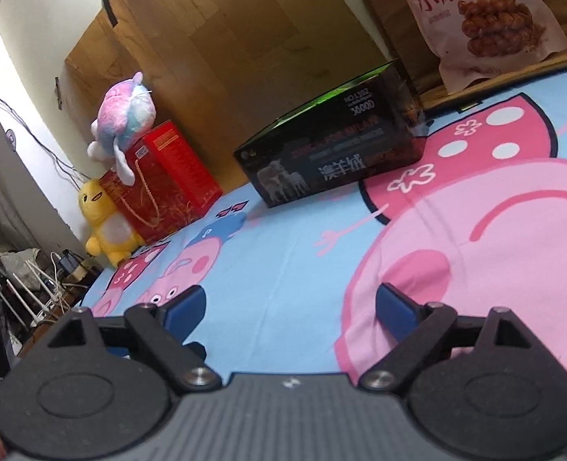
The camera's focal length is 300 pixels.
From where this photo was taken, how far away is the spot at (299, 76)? About 46.0 cm.
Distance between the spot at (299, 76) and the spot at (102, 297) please About 56.6 cm.
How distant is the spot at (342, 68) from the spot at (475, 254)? About 40.6 cm.
